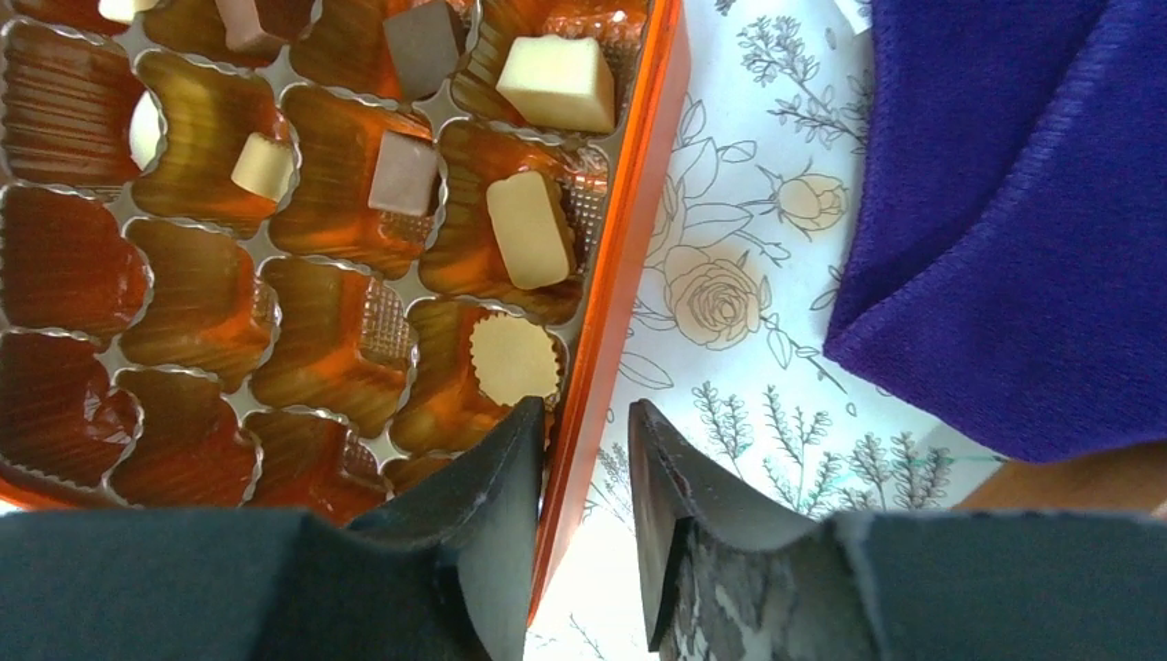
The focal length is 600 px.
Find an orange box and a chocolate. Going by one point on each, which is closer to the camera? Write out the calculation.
Orange box: at (204, 364), depth ≈ 17.9 cm
Chocolate: at (406, 159), depth ≈ 15.4 cm
Depths: 15.4 < 17.9
Closer: chocolate
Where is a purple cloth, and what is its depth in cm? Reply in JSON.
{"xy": [998, 317], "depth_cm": 14.0}
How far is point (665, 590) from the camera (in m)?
0.077
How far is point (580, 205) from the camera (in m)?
0.173
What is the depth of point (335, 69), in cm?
15.4
